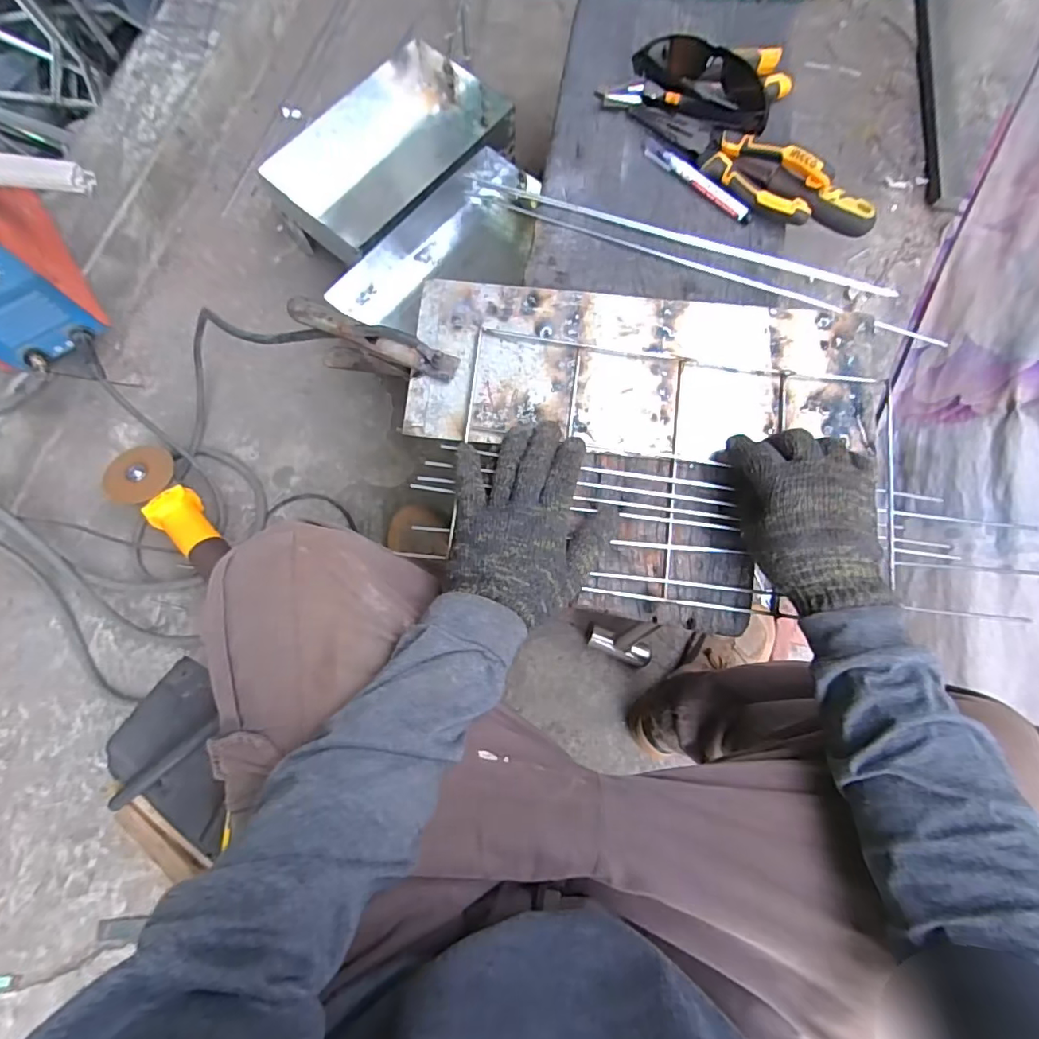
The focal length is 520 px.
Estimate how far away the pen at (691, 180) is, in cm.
51.8
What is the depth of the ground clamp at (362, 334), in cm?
50.4
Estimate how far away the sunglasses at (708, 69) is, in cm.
50.4
